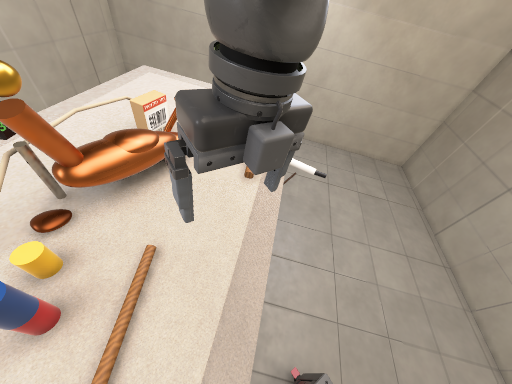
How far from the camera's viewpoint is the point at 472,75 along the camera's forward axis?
1721mm

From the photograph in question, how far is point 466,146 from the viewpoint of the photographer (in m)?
1.702

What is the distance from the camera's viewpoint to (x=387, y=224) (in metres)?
1.747

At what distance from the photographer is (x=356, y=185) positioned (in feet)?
6.672

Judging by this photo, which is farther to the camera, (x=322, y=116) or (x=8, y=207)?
(x=322, y=116)

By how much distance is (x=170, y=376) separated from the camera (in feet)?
1.077

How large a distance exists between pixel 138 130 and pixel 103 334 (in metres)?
0.448

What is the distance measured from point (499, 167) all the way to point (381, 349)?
1.499m

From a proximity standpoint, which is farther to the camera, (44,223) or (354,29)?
(354,29)

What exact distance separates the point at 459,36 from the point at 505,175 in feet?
3.712

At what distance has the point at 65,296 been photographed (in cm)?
37.3

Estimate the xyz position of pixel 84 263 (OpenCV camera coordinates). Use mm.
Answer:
(-355, 148, 415)

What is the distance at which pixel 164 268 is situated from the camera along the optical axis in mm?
437

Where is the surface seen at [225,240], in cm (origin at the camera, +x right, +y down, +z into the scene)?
(-7.7, 12.3, 50.7)

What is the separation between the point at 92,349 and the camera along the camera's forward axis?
33.2cm

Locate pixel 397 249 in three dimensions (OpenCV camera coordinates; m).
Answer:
(1.118, 0.454, 1.584)

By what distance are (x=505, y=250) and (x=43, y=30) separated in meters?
3.514

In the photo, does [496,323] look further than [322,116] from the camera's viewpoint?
No

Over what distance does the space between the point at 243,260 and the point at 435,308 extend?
1.584m

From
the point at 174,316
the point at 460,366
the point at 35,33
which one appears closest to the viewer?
the point at 174,316

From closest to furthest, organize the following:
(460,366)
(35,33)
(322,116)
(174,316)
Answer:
(174,316)
(460,366)
(35,33)
(322,116)

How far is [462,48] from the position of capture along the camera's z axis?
1618 mm

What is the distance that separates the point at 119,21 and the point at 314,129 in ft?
7.463
